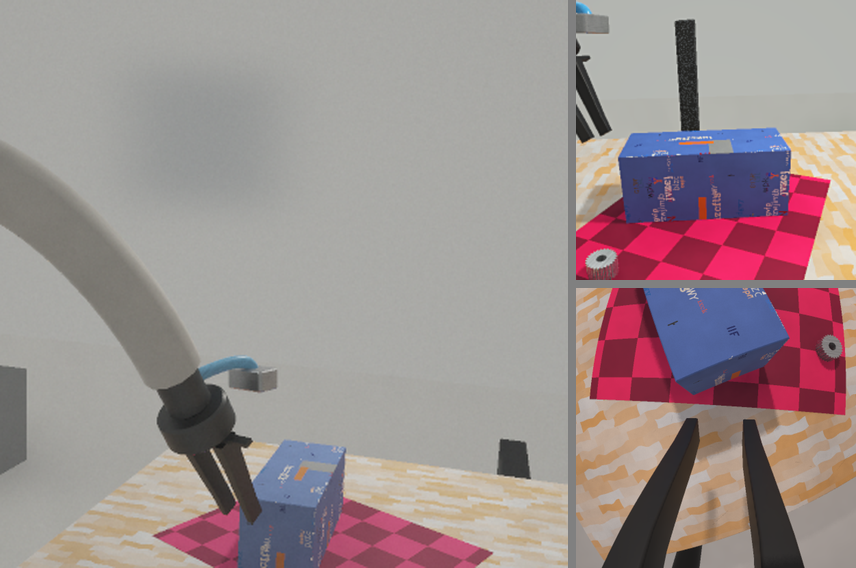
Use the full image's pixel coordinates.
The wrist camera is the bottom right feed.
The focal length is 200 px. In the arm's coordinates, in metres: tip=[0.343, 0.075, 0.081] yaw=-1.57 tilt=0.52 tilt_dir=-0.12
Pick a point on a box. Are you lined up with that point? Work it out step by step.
Box: pixel (710, 317)
Where the gripper would land: (720, 424)
Offset right in the picture ~ -0.010 m
Offset up in the picture ~ 0.085 m
Picture right, in the arm's axes = (cos(yaw), sin(yaw)) = (cos(-1.57), sin(-1.57)) = (0.001, -1.000)
Picture up, in the arm's axes = (-sin(yaw), cos(yaw)) = (1.000, 0.001)
Move = offset right * picture right + offset up * picture up = -0.010 * (0.001, -1.000) + 0.085 * (1.000, 0.001) = (0.085, 0.010) m
Target = tip + move = (0.343, 0.075) + (0.085, 0.010) = (0.428, 0.085) m
Distance to move = sqrt(0.085**2 + 0.010**2) = 0.086 m
Lined up (within 0.02 m)? 0.086 >= 0.02, so no
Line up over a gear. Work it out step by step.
Gear: pixel (824, 348)
Where the gripper would land: (720, 424)
Offset right in the picture ~ 0.126 m
Offset up in the picture ~ 0.099 m
Picture right, in the arm's axes = (cos(yaw), sin(yaw)) = (cos(-1.57), sin(-1.57)) = (0.001, -1.000)
Picture up, in the arm's axes = (-sin(yaw), cos(yaw)) = (1.000, 0.001)
Move = offset right * picture right + offset up * picture up = 0.126 * (0.001, -1.000) + 0.099 * (1.000, 0.001) = (0.099, -0.126) m
Target = tip + move = (0.343, 0.075) + (0.099, -0.126) = (0.442, -0.051) m
Distance to move = sqrt(0.099**2 + (-0.126)**2) = 0.160 m
Lined up before the move (within 0.02 m)? 0.160 >= 0.02, so no
